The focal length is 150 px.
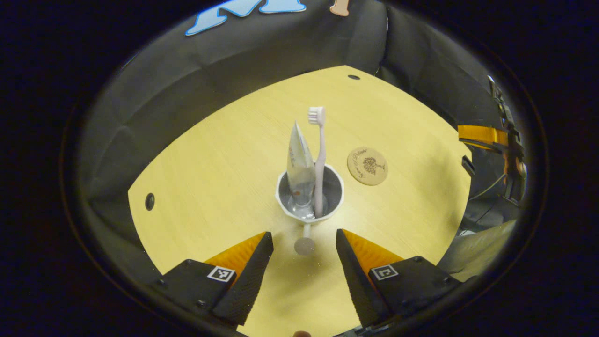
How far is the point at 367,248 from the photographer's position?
99 mm

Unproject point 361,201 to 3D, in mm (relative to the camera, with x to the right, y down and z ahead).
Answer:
(111, 60, 248)

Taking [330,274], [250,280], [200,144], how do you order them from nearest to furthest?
[250,280] → [330,274] → [200,144]

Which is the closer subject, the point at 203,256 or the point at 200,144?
the point at 203,256

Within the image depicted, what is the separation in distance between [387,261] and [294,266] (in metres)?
0.177

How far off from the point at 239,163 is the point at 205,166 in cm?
8.7

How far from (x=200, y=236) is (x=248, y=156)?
8.20 inches

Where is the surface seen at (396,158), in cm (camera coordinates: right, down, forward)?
(22.2, -3.4, 29.1)

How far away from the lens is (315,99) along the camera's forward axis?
0.387 m

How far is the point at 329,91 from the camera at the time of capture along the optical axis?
0.415 m

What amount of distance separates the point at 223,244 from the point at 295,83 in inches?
22.18

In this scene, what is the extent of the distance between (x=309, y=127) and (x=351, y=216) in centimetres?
23.3

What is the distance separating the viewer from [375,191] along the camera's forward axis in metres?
0.255

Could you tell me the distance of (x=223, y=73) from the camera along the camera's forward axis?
1.045 feet

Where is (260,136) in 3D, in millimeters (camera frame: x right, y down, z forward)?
(-86, -88, 317)

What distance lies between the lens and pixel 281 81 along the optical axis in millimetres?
458

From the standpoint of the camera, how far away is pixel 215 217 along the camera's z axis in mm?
232

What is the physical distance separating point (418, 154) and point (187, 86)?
2.228 ft

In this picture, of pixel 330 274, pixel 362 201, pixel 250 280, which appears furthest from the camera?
pixel 362 201

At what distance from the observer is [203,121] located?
365mm

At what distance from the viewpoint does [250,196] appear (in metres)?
0.254

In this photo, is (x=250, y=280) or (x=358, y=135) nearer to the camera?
(x=250, y=280)
